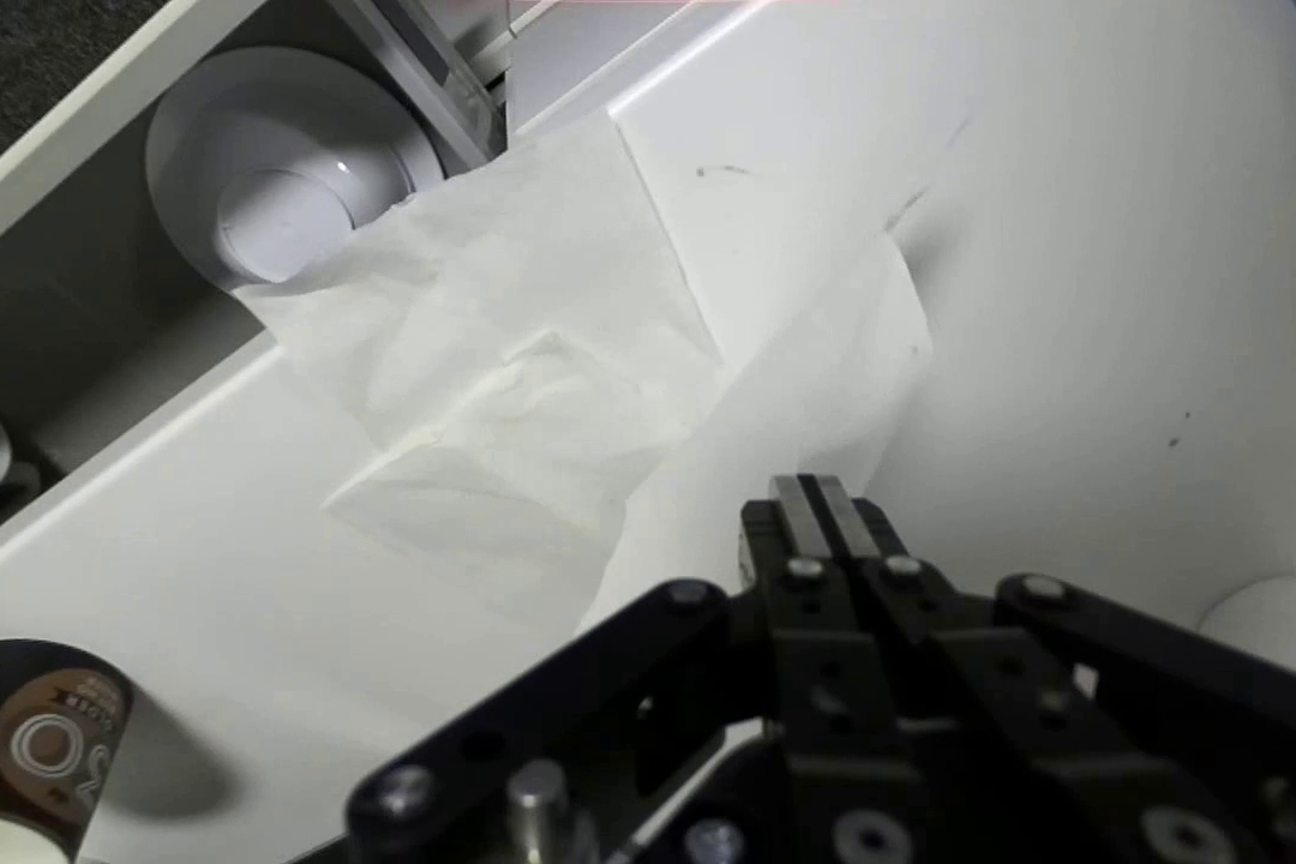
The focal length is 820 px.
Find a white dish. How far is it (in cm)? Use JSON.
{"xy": [207, 133], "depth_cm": 43.9}
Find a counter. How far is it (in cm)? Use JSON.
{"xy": [190, 588], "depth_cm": 39.8}
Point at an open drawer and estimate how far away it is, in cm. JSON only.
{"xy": [35, 161], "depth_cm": 33.2}
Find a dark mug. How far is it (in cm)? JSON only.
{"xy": [4, 743], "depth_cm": 36.3}
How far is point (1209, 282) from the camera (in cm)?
37.1
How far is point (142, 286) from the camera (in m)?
0.505
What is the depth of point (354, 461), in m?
0.366
